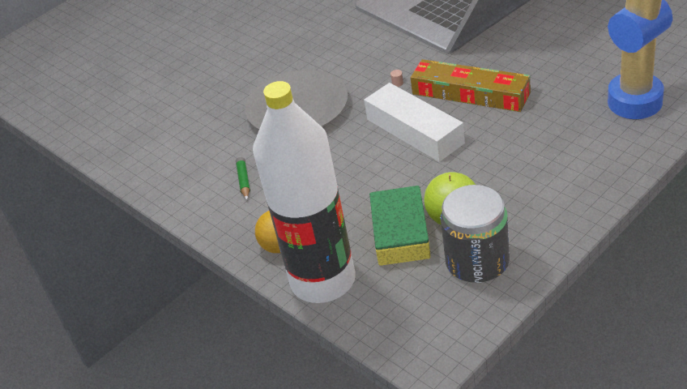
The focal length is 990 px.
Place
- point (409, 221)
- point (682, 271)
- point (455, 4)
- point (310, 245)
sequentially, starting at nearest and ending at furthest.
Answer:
point (310, 245) → point (409, 221) → point (455, 4) → point (682, 271)

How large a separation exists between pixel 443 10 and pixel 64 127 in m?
0.670

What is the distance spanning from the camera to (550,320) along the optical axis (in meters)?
2.295

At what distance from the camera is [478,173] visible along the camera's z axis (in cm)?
140.2

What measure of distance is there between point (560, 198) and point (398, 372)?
35.3 cm

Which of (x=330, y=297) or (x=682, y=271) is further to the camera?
(x=682, y=271)

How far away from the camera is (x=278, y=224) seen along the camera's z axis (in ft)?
3.901

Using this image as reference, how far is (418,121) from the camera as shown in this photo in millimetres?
1443

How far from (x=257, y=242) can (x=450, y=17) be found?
0.569 m

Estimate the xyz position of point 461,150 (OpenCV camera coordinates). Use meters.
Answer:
(0.173, -0.065, 1.443)

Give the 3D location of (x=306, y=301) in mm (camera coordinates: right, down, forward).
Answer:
(-48, 138, 1272)

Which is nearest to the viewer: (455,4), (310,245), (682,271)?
(310,245)

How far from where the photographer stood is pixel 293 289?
127.8 centimetres

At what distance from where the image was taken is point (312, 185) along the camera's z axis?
1.136 metres

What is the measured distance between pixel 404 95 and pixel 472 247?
1.206 ft

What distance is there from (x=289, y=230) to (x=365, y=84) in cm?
47.8

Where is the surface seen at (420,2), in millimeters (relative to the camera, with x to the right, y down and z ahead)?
(135, -335, 1724)

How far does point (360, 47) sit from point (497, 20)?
0.235 meters

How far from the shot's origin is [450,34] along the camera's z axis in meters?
1.642

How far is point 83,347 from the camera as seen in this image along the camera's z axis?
2355 mm

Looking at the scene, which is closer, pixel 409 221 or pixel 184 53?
pixel 409 221

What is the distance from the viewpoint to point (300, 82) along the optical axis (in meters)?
1.606

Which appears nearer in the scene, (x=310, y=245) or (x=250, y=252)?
(x=310, y=245)
